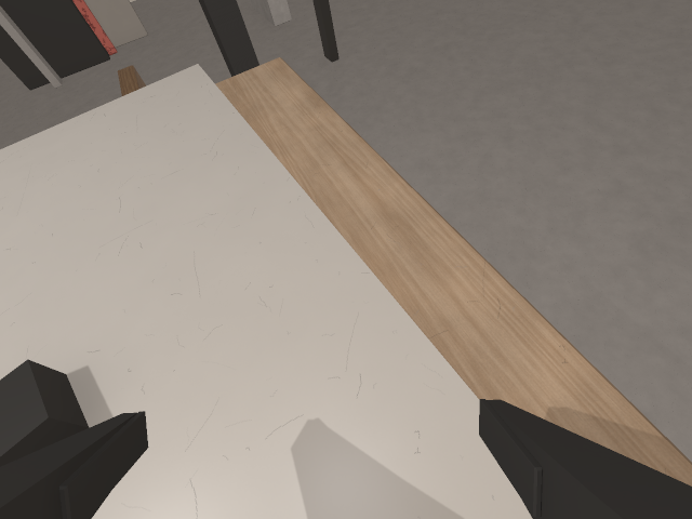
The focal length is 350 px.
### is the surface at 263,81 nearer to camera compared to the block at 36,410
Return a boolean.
false

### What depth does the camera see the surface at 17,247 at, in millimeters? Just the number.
276

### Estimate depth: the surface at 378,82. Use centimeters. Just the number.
171.8

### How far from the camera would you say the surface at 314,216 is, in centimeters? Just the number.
23.9

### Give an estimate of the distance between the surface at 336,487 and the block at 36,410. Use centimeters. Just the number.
14.4

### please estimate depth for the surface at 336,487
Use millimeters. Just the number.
145

